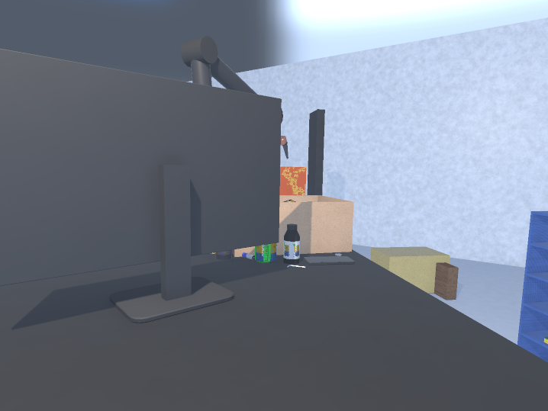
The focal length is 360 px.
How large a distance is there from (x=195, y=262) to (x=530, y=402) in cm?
81.7

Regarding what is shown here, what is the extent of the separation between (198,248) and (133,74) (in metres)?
0.368

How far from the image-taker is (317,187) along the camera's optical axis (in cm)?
266.2

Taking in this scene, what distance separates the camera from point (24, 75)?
0.554 m

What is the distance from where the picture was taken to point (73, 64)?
1.957 ft

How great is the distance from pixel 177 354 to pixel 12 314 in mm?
366

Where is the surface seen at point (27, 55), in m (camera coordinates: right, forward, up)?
(-0.381, 0.555, 0.233)

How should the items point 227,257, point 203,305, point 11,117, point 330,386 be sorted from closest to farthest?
point 330,386, point 11,117, point 203,305, point 227,257

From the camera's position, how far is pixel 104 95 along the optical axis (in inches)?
24.86

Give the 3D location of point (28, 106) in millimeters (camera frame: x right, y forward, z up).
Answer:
(-385, 561, 155)

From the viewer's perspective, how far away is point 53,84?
22.83 inches

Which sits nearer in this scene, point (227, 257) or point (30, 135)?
point (30, 135)

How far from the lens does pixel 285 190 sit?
1902 millimetres

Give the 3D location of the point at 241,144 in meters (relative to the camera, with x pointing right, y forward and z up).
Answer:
(-0.074, 0.828, 0.140)

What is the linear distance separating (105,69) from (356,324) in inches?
24.88

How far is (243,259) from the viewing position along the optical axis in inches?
42.87

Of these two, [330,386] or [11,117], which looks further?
[11,117]

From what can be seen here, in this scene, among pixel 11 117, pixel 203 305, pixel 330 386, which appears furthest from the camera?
pixel 203 305

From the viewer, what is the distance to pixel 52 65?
57.7 centimetres

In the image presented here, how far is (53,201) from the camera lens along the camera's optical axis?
59.3 cm

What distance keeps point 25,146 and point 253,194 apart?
1.504ft

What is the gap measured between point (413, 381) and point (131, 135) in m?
0.607
